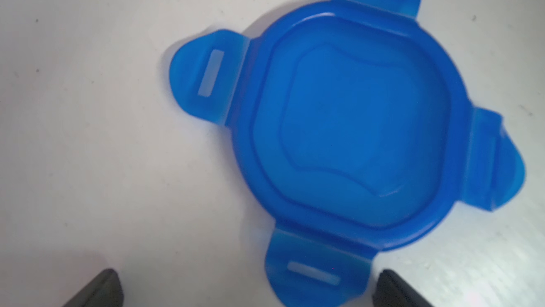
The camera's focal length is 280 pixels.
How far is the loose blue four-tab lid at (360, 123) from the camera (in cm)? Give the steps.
True span ≈ 8.7 cm
Edge pixels: (246, 182), (459, 73)
Apparent span = √((459 - 246)² + (182 - 73)²) = 239 px
Depth = focal length × true span / apparent span = 280 × 8.7 / 239 = 10.2 cm
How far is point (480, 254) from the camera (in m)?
0.098
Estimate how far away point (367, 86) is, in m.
0.105
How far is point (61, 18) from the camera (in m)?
0.120
